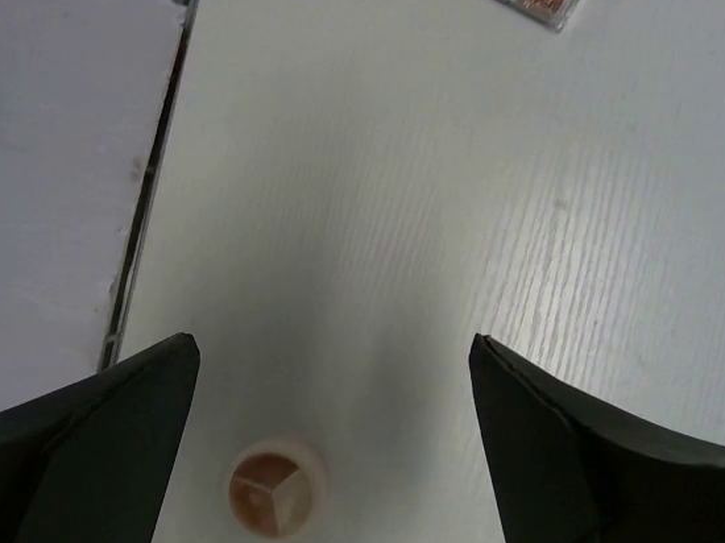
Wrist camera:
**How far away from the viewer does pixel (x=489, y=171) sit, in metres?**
0.252 m

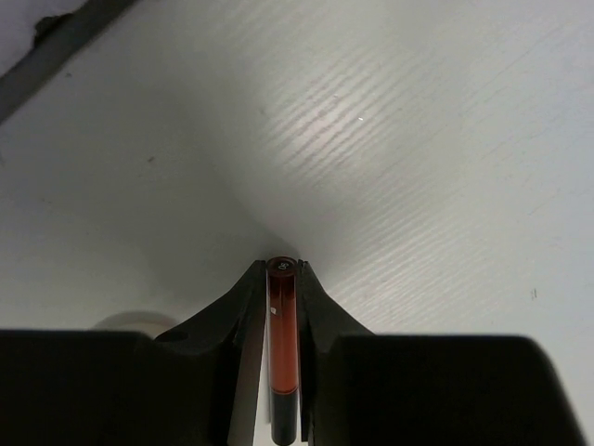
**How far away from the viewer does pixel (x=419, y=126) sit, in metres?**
0.135 m

